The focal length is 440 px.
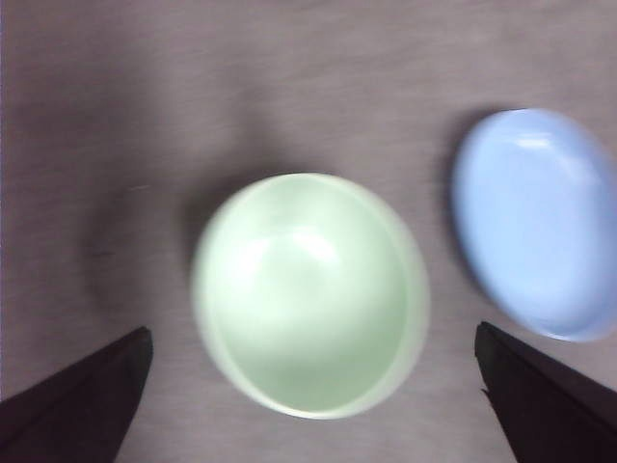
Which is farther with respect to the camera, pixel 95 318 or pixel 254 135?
pixel 254 135

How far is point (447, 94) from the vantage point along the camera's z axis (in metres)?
0.385

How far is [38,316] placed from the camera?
9.59 inches

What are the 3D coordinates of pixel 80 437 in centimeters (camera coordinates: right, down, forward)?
(-4.9, 4.3, 9.1)

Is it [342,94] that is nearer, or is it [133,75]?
[133,75]

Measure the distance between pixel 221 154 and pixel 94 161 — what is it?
0.252 ft

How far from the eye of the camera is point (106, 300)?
257 mm

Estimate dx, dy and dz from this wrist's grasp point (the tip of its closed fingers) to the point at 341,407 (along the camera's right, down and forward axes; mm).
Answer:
(13, 68, 120)

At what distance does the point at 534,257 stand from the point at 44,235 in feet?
1.207

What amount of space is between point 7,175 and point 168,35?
136mm

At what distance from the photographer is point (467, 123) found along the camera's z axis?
1.271 ft

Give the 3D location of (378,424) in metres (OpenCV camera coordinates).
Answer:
(0.044, 0.135, 0.308)

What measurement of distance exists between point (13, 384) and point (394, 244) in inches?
9.13

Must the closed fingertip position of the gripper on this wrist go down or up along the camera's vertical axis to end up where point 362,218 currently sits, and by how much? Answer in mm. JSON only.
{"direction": "up", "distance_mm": 39}

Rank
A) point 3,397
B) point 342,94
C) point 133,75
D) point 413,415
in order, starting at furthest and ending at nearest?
point 342,94
point 413,415
point 133,75
point 3,397

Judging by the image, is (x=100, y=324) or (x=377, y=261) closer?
(x=100, y=324)

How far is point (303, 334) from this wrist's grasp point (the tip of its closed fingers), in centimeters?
17.2

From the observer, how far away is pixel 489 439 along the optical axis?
33.9cm

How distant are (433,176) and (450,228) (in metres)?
0.045

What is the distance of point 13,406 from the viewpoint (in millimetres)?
82

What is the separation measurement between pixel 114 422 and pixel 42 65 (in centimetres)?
24.9

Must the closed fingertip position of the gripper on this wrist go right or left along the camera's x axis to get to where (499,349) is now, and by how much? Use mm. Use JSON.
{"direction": "right", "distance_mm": 43}

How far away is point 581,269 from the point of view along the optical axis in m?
0.400

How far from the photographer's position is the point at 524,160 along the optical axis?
40.0cm

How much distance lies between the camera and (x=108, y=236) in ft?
0.865

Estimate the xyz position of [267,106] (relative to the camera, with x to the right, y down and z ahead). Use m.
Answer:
(-0.035, -0.091, 0.317)

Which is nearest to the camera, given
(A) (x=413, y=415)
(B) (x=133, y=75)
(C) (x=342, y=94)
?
(B) (x=133, y=75)
